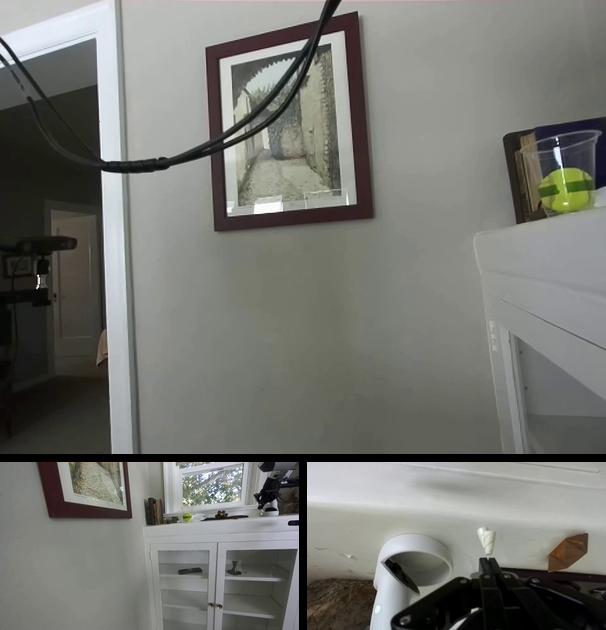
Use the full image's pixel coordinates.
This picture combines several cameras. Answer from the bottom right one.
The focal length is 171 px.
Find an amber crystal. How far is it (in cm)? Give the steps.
Location: (567, 553)
Edge pixels: (560, 543), (575, 562)
Span in pixels = √((575 - 560)² + (562 - 543)²) = 24 px
True span ≈ 3.1 cm
Depth = focal length × true span / span in pixels = 171 × 3.1 / 24 = 22.1 cm
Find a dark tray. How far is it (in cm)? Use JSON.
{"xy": [524, 572], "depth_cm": 27.0}
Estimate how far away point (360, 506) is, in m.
0.17
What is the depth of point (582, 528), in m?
0.21
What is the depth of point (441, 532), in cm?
20.2
